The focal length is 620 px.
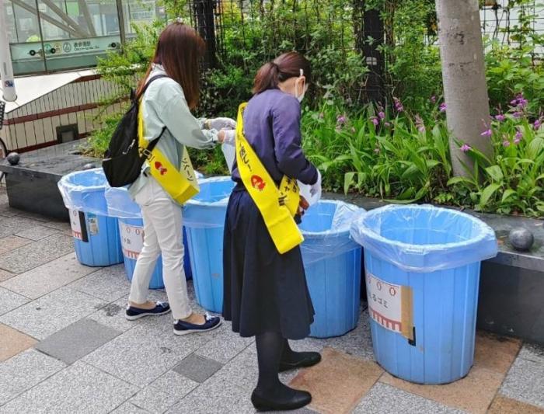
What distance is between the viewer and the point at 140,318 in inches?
165

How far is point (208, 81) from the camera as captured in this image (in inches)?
259

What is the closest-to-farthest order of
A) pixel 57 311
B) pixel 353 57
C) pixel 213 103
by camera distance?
pixel 57 311
pixel 353 57
pixel 213 103

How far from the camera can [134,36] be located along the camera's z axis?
9.64 metres

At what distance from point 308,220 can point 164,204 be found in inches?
37.8

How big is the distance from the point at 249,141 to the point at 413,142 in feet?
7.05

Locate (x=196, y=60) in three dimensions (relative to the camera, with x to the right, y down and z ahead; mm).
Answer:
(-449, -865, 3658)

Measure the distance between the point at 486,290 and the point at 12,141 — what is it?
6.47m

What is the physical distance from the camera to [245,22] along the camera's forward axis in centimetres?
659

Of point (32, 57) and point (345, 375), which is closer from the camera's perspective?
point (345, 375)

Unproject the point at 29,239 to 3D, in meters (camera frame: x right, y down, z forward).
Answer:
(-2.31, 0.31, 5.90)

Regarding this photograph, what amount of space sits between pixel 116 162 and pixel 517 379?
2.59m

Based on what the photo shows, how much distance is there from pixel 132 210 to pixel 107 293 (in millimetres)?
702

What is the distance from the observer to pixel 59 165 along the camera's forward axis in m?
6.39

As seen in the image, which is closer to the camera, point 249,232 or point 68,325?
point 249,232

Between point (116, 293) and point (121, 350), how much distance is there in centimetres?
91

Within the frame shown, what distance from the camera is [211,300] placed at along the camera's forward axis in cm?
425

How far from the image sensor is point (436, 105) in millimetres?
5344

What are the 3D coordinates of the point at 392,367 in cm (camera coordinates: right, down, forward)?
(66, 88, 338)

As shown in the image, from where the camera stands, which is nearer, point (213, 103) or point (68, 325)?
point (68, 325)

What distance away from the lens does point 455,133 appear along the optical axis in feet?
14.5

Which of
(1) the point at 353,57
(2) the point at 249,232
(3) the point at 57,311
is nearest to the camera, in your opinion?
(2) the point at 249,232

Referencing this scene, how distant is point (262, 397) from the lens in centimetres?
312
